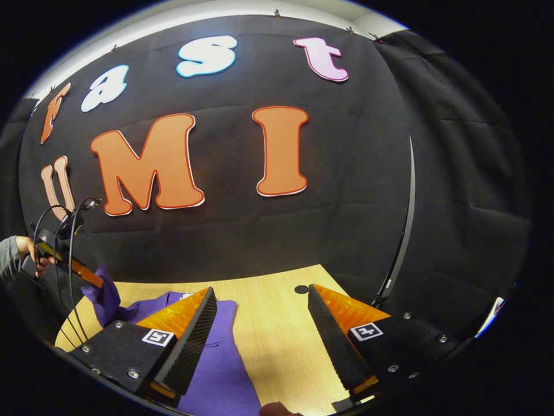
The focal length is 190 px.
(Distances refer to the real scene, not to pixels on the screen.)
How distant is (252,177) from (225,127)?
179mm

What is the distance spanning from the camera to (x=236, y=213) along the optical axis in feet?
1.845

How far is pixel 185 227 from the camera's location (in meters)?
0.534

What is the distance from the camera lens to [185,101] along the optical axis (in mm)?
383

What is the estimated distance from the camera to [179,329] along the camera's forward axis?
2.83 inches

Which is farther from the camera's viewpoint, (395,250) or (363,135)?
(395,250)

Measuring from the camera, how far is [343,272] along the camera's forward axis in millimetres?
778

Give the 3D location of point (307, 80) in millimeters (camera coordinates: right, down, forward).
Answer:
(111, -454, 445)

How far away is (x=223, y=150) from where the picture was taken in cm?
46.9

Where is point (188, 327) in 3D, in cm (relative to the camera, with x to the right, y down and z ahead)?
(-4.8, 7.8, 7.6)

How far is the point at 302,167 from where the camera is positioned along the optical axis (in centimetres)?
55.8

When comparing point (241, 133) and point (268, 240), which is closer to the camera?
point (241, 133)

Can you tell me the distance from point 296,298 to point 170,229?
50.8 centimetres

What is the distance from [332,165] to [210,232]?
47.2cm

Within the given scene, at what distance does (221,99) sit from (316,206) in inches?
19.19

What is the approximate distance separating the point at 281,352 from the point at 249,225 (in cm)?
45.5

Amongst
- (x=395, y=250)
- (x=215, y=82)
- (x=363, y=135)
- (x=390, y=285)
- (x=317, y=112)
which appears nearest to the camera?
(x=215, y=82)

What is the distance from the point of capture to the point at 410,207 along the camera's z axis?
0.675m

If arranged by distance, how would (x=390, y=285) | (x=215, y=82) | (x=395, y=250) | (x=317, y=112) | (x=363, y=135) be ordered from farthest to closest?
(x=390, y=285) → (x=395, y=250) → (x=363, y=135) → (x=317, y=112) → (x=215, y=82)

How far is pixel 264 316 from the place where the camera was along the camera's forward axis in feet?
1.624

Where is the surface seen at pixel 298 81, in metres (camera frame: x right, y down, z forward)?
(0.081, -0.440, 0.440)

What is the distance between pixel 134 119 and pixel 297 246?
742 millimetres

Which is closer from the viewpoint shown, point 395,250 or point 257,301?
point 257,301
